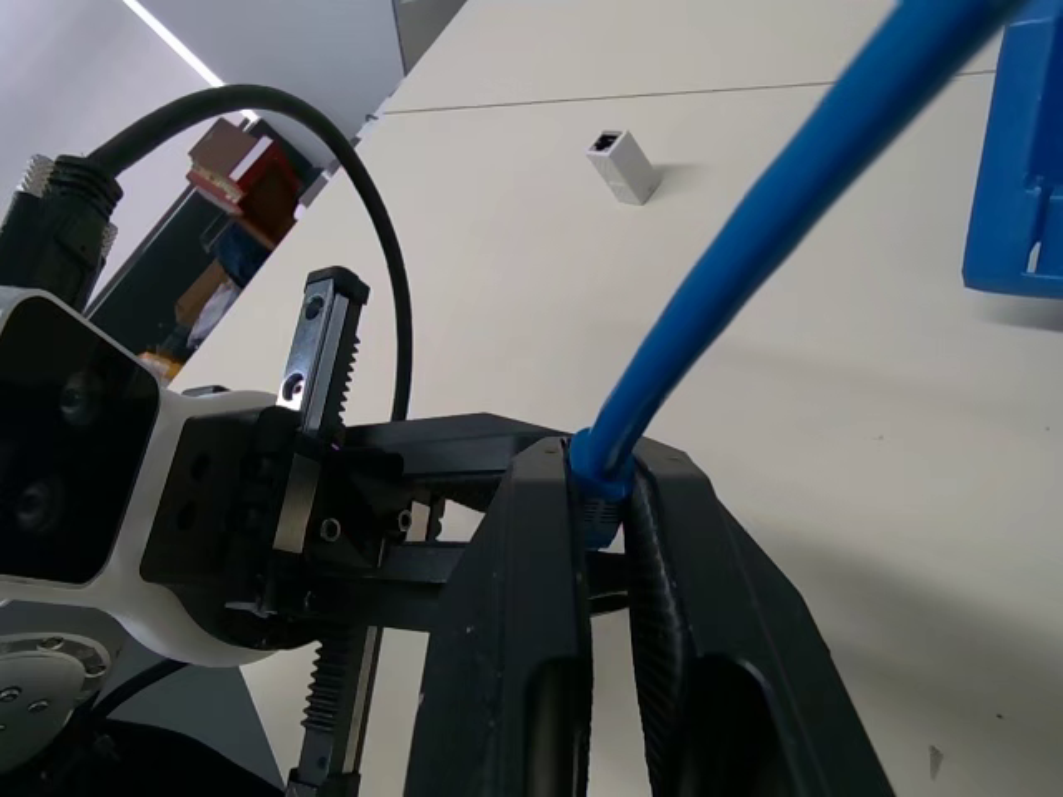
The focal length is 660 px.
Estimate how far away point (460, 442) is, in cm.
13.3
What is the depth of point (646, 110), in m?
0.366
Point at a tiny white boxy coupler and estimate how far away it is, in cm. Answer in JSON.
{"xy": [622, 166], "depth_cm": 31.0}
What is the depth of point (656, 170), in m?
0.336
